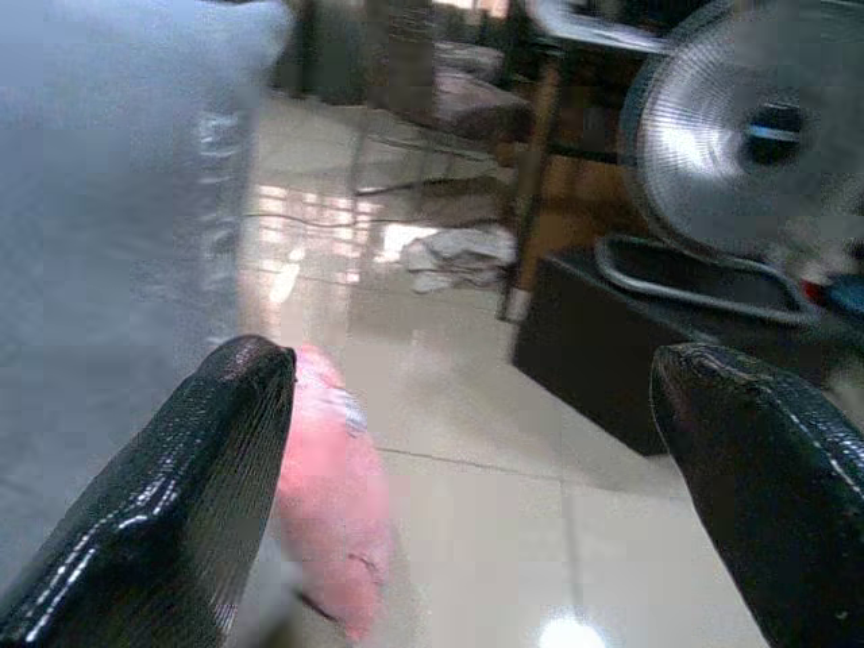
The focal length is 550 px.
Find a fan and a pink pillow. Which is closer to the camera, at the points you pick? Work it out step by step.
Fan: pixel (743, 124), depth ≈ 89.2 cm
Pink pillow: pixel (331, 493), depth ≈ 65.1 cm
Compare the depths: 65.1 < 89.2
Closer to the camera: pink pillow
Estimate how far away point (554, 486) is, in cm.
101.9
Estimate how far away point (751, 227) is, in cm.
94.9
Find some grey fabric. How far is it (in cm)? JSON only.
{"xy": [130, 97], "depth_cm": 19.5}
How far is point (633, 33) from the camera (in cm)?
116.3
